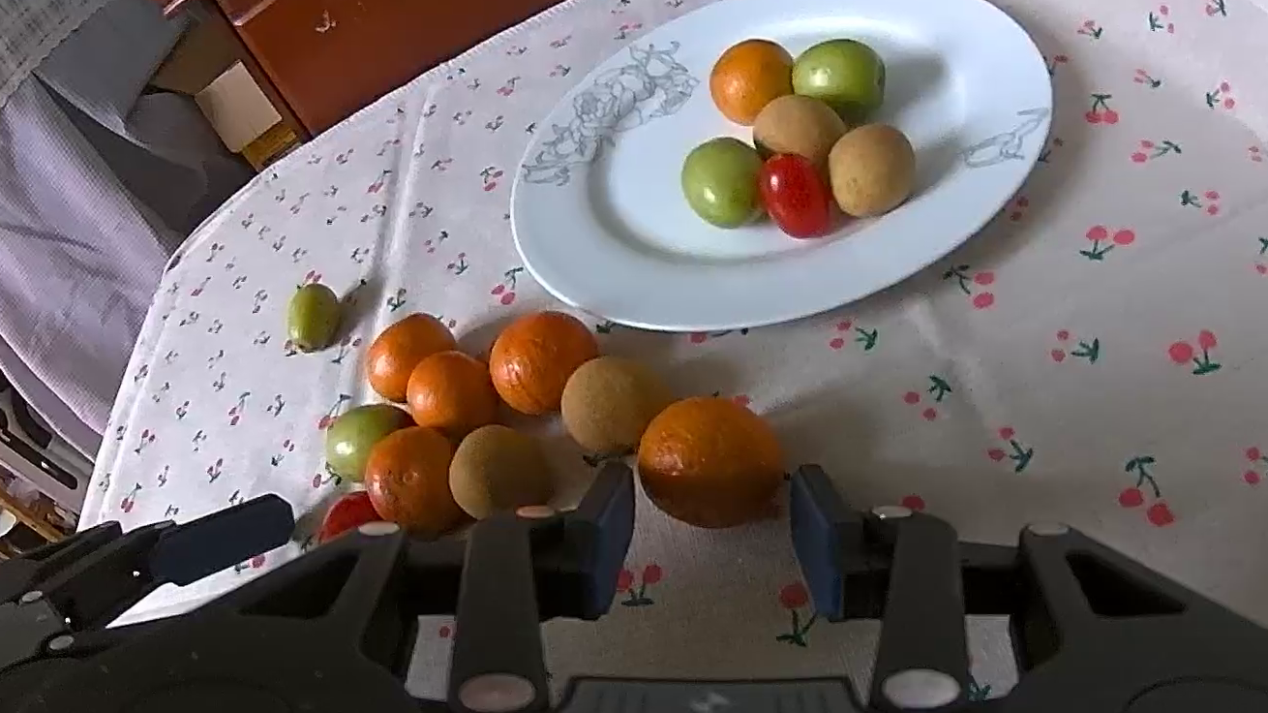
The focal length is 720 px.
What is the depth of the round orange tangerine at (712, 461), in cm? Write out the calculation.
Real size ≈ 3.1 cm
Edge pixels: (712, 395), (712, 528)
Apparent size = 528 − 395 = 133 px
Distance from the camera = focal length × real size / apparent size = 720 × 3.1 / 133 = 16.8 cm
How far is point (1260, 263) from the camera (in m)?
0.160
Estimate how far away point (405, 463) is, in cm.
19.3
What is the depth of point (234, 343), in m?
0.324
